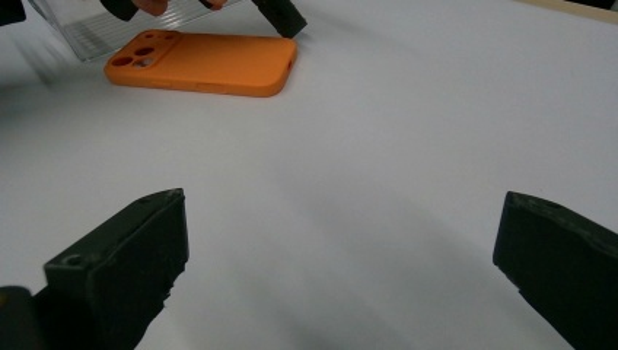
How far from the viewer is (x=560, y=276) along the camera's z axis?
0.070m

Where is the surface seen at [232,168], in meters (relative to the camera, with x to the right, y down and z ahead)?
(-0.047, -0.004, 0.197)

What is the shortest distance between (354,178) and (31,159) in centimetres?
21.7

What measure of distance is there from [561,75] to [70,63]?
422 mm

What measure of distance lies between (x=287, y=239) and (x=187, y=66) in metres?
0.177

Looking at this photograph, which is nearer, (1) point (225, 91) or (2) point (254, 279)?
(2) point (254, 279)

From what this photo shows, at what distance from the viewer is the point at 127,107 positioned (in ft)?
0.805

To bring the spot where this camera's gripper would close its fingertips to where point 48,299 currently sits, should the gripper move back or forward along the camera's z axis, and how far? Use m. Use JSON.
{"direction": "back", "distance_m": 0.058}

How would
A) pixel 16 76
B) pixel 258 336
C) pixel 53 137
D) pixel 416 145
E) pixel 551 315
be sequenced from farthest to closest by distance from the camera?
pixel 16 76 → pixel 53 137 → pixel 416 145 → pixel 258 336 → pixel 551 315

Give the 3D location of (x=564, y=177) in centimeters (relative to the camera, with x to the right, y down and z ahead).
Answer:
(14.4, 0.1, 17.7)

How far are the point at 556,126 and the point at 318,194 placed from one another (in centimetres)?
16.3

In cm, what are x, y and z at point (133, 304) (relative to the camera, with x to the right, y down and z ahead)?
(-3.6, 2.6, 6.4)

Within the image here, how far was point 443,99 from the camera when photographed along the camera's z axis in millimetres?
229

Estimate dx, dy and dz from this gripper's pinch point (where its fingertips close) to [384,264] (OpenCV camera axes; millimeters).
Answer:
(27, 36, 38)

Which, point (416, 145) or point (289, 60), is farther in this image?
point (289, 60)

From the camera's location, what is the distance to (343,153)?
199 millimetres

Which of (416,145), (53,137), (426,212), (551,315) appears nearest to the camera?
(551,315)

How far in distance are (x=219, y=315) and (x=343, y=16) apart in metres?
0.304

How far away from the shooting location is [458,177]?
18.2 centimetres

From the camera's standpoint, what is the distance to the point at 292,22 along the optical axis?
0.880ft

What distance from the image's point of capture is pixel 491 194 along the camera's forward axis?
0.173m

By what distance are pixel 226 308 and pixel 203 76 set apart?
17.8cm

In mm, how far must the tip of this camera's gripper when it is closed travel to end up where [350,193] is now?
69

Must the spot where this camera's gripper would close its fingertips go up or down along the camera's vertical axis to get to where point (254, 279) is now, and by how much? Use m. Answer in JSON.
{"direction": "down", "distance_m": 0.043}

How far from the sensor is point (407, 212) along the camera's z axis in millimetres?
169

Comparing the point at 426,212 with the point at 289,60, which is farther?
the point at 289,60

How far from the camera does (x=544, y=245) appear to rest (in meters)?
0.073
